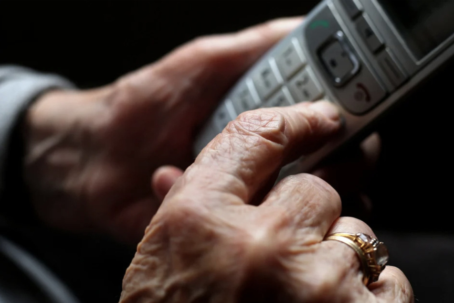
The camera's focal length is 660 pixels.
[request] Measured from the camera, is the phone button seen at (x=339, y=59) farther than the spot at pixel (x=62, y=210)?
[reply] Nope.
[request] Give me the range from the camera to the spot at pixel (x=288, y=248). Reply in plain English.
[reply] Looks like 7.7 in.
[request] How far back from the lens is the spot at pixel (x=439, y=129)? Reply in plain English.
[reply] Estimated at 12.3 in.
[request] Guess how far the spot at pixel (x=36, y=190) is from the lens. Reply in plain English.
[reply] Looks like 14.1 in.
